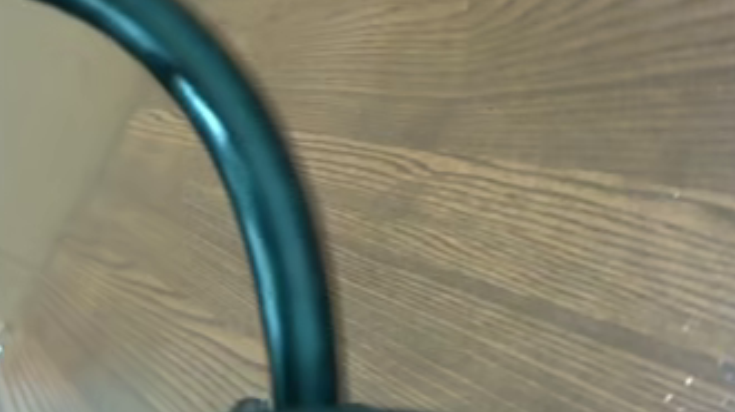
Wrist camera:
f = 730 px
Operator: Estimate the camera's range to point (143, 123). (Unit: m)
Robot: It's roughly 0.819 m from the lens.
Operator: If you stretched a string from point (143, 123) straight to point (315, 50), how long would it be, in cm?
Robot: About 28.2 cm, straight-line.
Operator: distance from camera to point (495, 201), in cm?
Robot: 42.1 cm from the camera.
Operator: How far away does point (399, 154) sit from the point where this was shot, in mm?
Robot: It's 495 mm away.
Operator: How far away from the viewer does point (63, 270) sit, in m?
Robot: It's roughly 0.778 m from the lens.
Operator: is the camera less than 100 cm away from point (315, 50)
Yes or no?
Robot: Yes
